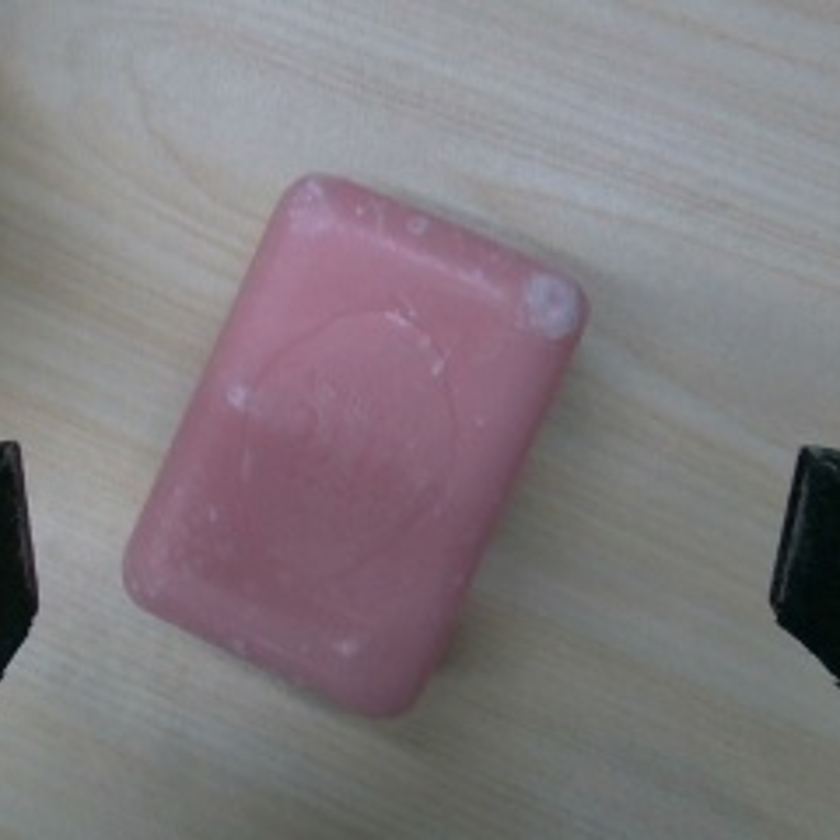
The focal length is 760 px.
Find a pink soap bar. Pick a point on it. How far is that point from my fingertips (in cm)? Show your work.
Where the fingertips would meet: pixel (391, 463), depth ≈ 11.2 cm
Pink soap bar: pixel (400, 334), depth ≈ 11.4 cm
Ahead = object depth - fingertip depth = 11.4 - 11.2 = 0.2 cm
Right of the fingertips ≈ 0.2 cm
Down from the fingertips ≈ -1.9 cm
Distance = √(ahead² + right² + down²) = √(0.2² + 0.2² + (-1.9)²) = 1.9 cm
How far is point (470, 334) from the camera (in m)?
0.113
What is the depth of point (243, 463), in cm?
11.6
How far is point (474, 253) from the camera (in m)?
0.114
